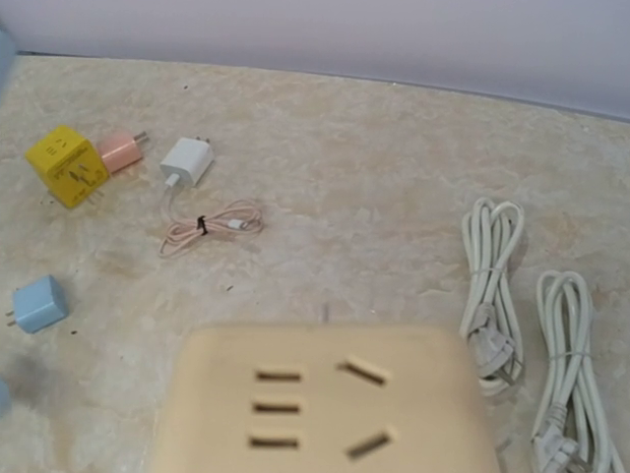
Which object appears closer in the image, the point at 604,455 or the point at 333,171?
the point at 604,455

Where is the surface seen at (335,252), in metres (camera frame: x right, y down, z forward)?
(0.019, 0.014, 0.461)

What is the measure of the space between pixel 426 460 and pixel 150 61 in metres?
0.744

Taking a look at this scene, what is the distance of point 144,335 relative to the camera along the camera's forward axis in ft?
1.421

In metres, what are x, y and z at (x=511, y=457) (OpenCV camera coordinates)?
(0.138, 0.154, 0.333)

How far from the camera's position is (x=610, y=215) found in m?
0.445

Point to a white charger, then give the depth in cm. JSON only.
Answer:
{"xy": [186, 161], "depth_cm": 52.3}

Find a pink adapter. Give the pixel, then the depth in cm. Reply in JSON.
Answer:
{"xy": [120, 151], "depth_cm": 55.3}

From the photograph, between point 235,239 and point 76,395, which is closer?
point 76,395

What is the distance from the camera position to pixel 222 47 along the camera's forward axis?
0.681 metres

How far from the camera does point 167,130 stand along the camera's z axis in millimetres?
601

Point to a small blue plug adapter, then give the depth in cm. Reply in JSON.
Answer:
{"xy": [39, 303], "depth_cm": 43.4}

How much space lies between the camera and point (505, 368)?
345mm

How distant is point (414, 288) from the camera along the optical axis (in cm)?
42.8

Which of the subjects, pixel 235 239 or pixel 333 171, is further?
pixel 333 171

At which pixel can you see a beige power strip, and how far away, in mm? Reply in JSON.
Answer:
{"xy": [318, 405], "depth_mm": 77}

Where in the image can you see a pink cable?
(211, 225)

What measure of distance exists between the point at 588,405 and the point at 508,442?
62 mm

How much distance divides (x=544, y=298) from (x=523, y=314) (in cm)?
2.1

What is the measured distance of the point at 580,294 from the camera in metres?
0.361

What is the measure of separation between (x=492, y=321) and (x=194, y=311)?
24.7 centimetres

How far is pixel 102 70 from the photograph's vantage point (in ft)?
2.355
